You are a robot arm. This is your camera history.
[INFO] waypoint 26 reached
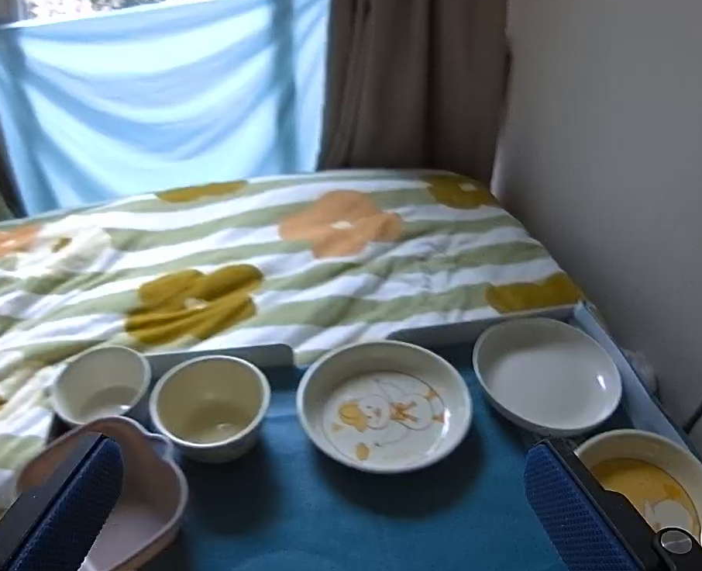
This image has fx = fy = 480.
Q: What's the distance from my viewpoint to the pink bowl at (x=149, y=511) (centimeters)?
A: 36.1 cm or so.
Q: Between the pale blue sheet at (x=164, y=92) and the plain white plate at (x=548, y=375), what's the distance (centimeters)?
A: Around 138.3 cm.
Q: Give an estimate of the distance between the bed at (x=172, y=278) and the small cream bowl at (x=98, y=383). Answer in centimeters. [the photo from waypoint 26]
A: I get 50.3 cm.
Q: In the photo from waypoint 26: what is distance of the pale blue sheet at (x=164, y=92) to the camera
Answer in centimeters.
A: The pale blue sheet at (x=164, y=92) sits about 136.1 cm away.
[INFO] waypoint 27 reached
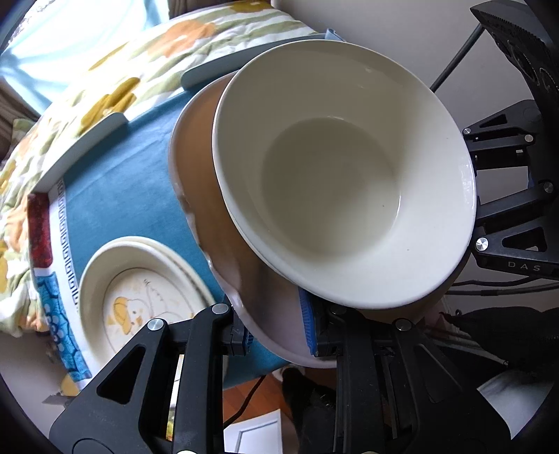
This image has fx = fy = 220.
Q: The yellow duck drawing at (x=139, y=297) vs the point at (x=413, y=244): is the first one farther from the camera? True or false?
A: True.
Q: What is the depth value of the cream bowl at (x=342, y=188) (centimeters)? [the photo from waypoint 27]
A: Its depth is about 12.0 cm.
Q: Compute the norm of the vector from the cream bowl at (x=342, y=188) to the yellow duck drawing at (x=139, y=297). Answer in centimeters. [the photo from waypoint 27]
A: Estimated: 22.5 cm.
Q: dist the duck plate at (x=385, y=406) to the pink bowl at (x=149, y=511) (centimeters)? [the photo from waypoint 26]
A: They're about 25.5 cm apart.
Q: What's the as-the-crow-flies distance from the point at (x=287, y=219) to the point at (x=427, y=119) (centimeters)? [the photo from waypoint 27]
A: Straight line: 9.7 cm.
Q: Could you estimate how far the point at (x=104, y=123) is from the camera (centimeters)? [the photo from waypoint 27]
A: About 23.9 cm.
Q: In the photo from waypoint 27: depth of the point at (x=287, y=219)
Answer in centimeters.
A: It's about 11.3 cm away.
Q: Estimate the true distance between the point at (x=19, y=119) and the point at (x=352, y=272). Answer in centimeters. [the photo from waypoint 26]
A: Close to 126.3 cm.
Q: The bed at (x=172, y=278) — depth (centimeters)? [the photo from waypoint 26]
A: 94.0 cm.
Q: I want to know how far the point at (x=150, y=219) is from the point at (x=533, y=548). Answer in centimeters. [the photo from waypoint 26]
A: My estimate is 110.0 cm.
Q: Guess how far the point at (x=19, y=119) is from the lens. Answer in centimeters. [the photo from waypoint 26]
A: About 125.3 cm from the camera.
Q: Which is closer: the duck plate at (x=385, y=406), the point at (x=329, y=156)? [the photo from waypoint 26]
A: The duck plate at (x=385, y=406) is closer.
